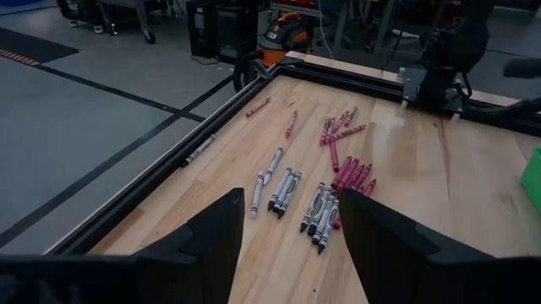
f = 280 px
Straight-line range from the fingertips to the grey crayon located at (279, 152): 342 mm.
Only counting the approach direction, the magenta crayon located at (348, 159) is forward of the fingertip plane by 318 mm.
To line the gripper up with the magenta crayon located at (348, 159), it needs to move 112 mm to the right.
